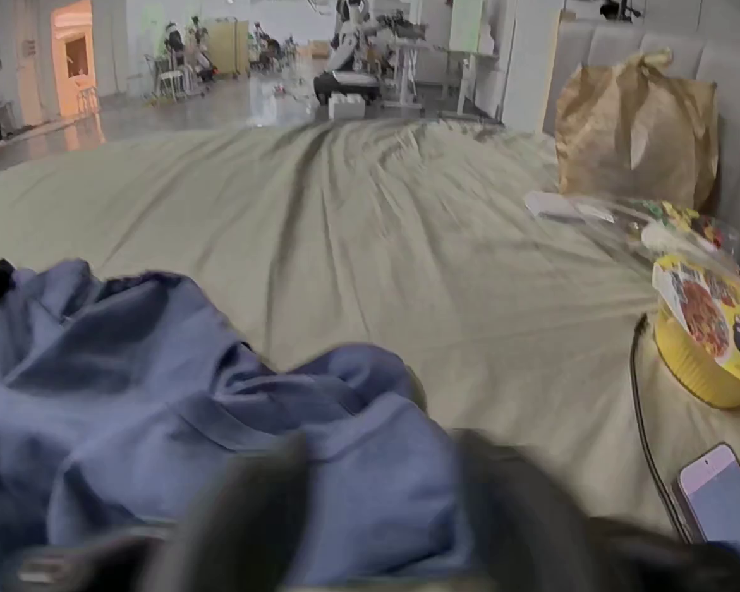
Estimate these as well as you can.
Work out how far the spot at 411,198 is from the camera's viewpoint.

46.3 cm

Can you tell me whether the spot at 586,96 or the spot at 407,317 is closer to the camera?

The spot at 407,317

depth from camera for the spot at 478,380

23.9 cm

